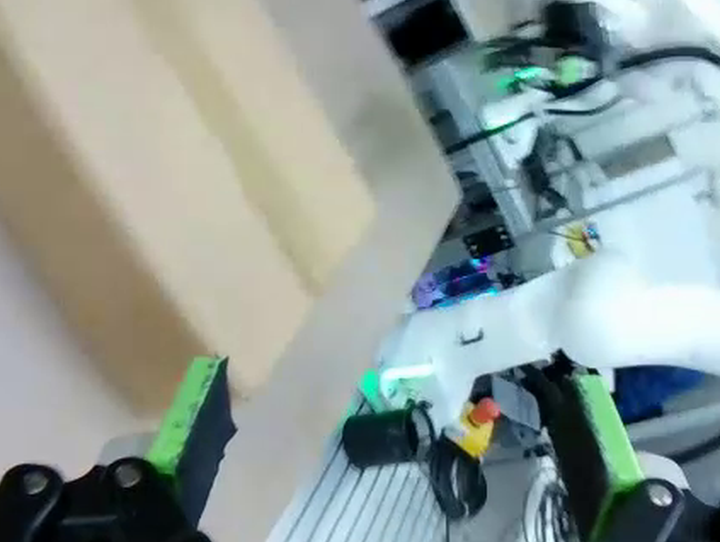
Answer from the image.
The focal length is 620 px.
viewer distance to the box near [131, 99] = 341 millimetres
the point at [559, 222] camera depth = 1843 millimetres
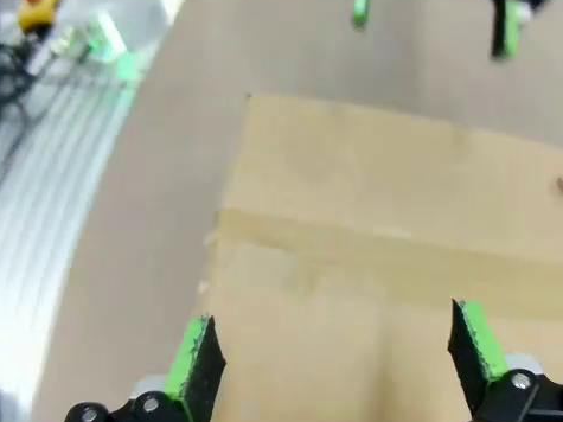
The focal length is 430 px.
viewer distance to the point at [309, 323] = 244 millimetres
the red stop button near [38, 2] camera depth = 645 millimetres
